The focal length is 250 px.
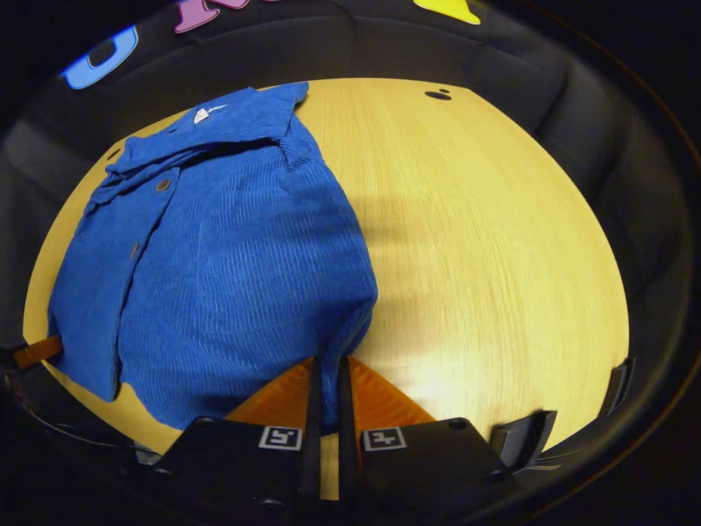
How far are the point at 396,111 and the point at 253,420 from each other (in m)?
0.424

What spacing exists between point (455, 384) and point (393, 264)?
0.103 meters

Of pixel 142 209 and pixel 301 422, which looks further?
pixel 142 209

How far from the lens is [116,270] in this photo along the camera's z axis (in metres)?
0.153

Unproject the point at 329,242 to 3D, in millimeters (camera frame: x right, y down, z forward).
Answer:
(-14, -16, 169)

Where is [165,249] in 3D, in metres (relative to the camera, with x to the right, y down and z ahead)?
(-0.165, -0.016, 0.172)

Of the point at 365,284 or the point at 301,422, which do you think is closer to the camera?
the point at 301,422

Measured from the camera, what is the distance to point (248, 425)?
0.062 metres

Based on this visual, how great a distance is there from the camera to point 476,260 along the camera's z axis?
0.169 m

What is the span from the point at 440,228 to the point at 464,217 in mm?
30

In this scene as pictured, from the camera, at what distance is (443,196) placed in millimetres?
203

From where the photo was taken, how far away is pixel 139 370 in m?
0.110

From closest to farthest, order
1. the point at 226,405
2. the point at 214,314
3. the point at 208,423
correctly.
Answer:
the point at 208,423 < the point at 226,405 < the point at 214,314

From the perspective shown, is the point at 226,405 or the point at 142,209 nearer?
the point at 226,405

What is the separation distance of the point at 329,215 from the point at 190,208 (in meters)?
0.144

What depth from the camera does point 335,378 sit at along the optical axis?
0.119 meters

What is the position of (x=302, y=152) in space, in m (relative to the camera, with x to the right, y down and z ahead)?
(-0.044, -0.126, 0.214)

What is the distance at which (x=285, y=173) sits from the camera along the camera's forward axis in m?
0.209

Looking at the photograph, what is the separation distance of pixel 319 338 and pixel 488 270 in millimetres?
135

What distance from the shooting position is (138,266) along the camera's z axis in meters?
0.160

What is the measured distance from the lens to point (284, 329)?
0.139 metres

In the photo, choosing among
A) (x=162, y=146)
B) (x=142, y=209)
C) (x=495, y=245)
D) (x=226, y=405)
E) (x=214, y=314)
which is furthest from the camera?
(x=162, y=146)

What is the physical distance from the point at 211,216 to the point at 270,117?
19.0 cm
